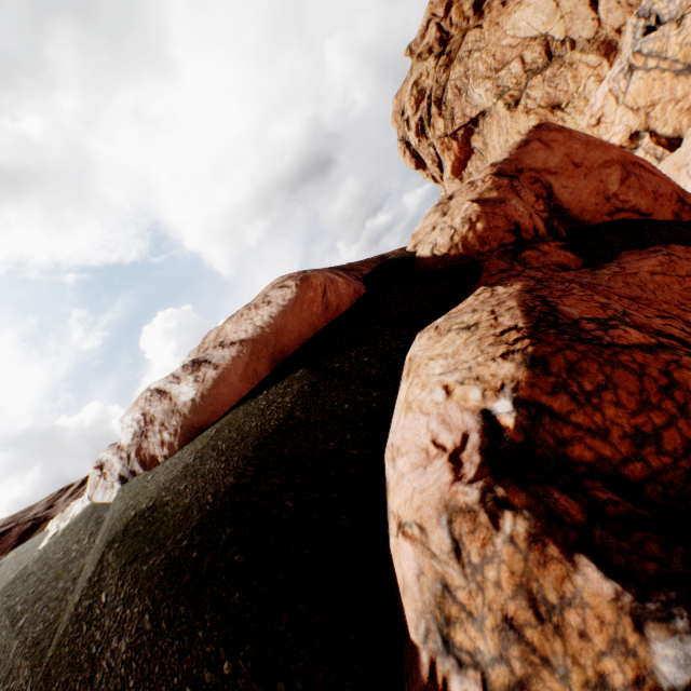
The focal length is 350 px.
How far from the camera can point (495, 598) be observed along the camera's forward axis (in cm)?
225

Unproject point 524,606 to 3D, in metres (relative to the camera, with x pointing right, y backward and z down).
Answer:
(1.11, -2.15, 1.62)

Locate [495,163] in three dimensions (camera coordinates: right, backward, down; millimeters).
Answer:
(3608, -8336, -4389)

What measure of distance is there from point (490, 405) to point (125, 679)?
12.9 feet

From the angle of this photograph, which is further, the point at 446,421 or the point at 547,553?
the point at 446,421

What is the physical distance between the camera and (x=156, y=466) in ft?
18.0

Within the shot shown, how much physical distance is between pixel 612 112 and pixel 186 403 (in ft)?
95.8

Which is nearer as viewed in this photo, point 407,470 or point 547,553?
point 547,553

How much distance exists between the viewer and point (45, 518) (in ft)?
27.7

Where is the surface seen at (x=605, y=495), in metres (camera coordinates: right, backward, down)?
(1.80, -2.39, 1.04)

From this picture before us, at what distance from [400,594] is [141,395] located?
6.87 metres

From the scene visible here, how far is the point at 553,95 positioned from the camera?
2736 cm

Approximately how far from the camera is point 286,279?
8.47m

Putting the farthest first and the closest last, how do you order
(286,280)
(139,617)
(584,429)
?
1. (286,280)
2. (139,617)
3. (584,429)

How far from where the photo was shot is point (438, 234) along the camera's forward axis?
24.6 ft

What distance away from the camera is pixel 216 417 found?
5715 millimetres

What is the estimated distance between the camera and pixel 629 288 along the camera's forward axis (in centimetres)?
493

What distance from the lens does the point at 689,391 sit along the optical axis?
8.66 feet

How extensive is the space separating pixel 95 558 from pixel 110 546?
0.34 m

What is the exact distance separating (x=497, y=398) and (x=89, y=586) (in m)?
4.83

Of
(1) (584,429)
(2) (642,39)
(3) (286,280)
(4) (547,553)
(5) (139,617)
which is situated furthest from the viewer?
(2) (642,39)

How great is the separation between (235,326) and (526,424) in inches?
243
